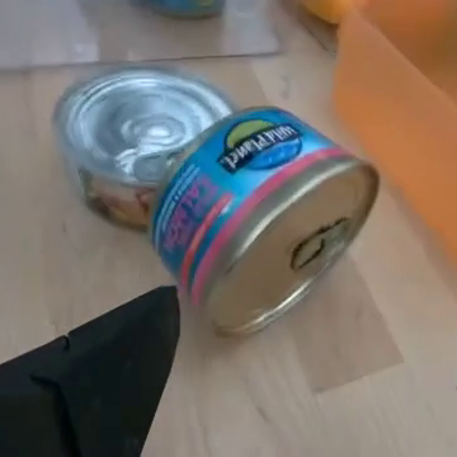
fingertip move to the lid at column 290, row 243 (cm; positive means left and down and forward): 0.9, -0.3, 3.3
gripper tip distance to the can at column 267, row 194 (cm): 3.6
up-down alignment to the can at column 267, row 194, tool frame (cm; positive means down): -2.3
